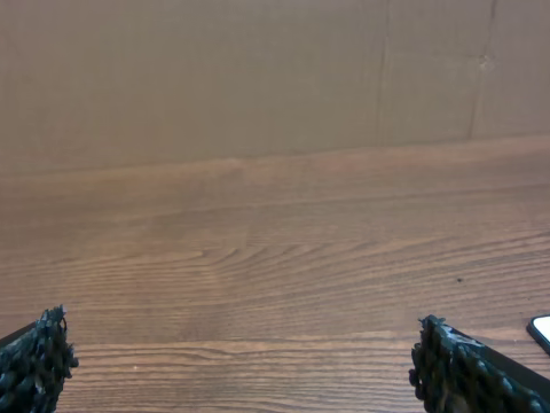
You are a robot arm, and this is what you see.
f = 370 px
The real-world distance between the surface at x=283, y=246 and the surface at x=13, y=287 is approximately 29 centimeters.
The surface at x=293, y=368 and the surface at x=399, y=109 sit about 45 centimeters from each other.
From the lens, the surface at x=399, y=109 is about 59 centimeters away.
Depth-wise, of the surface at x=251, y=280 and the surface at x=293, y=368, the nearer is the surface at x=293, y=368.
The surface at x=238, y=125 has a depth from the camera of 60 centimeters.
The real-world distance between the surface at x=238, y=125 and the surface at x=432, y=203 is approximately 31 centimeters.
